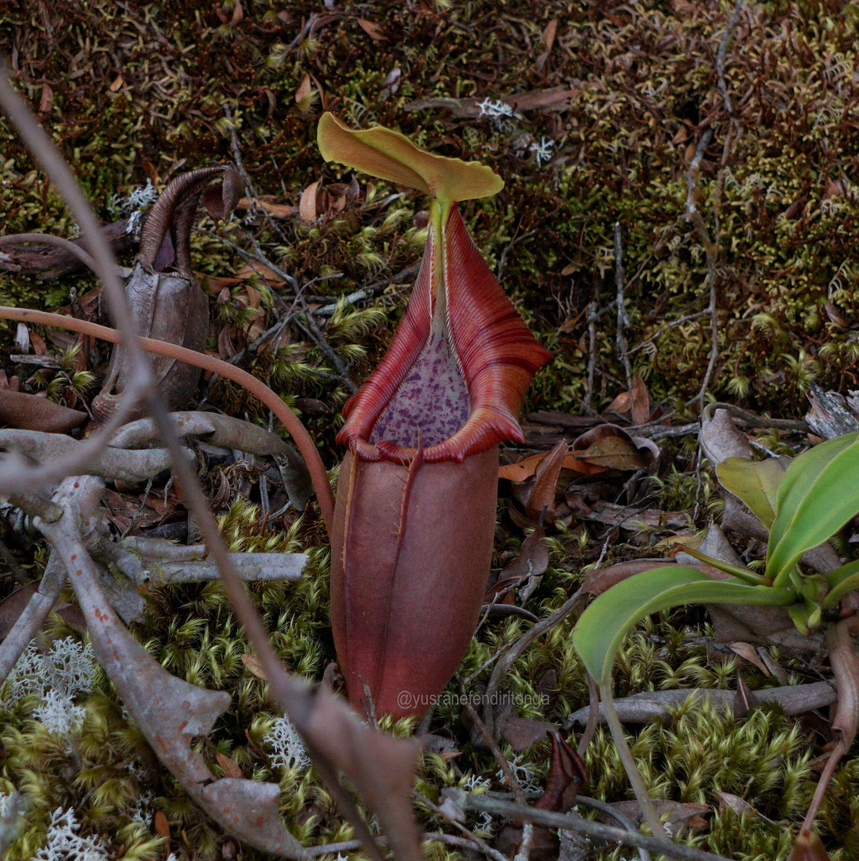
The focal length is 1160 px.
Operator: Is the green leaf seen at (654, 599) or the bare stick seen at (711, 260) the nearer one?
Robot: the green leaf
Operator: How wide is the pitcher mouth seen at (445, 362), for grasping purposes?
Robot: about 0.042 m
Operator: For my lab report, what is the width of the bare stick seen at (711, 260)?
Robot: about 0.003 m
